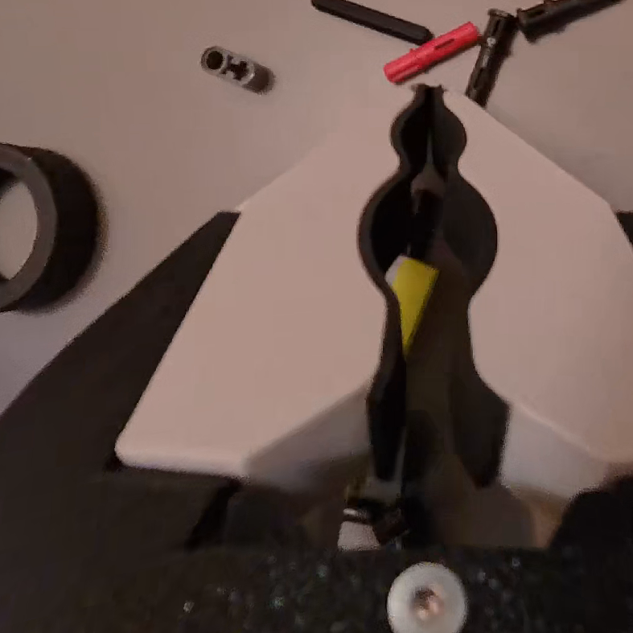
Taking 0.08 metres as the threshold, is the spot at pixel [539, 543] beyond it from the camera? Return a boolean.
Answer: true
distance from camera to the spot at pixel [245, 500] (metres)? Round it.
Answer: 0.07
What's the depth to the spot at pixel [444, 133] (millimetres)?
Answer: 116
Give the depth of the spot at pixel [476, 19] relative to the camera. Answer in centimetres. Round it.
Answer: 14
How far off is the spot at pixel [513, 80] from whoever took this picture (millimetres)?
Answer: 137
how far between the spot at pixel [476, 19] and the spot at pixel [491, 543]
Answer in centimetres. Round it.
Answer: 12
